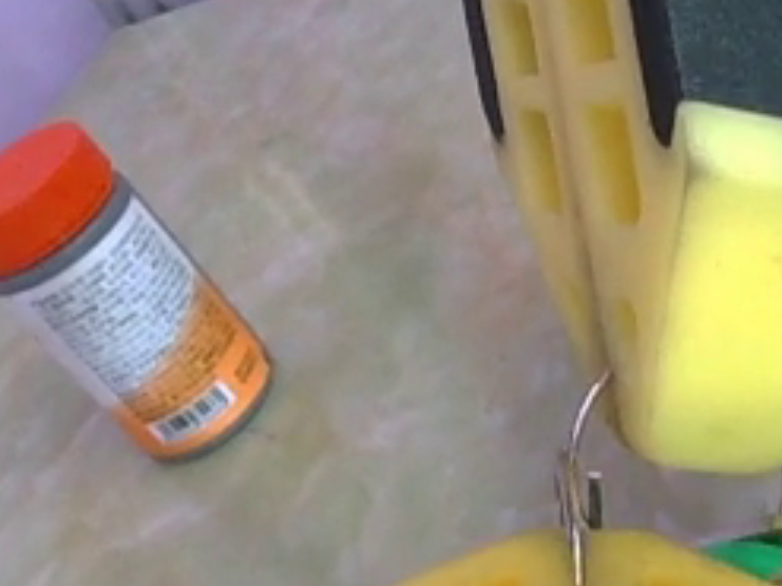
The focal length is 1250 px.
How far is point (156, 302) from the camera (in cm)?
38.5
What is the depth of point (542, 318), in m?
0.389
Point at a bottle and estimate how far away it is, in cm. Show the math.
Position in the image: (42, 223)
Opposite edges: (52, 351), (172, 237)
Size in the image = sqrt((172 - 52)^2 + (351 - 237)^2) = 166 px
Real size ≈ 4.9 cm
Distance = focal length * real size / size in the image = 1250 * 4.9 / 166 = 36.9 cm
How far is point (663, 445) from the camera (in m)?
0.107
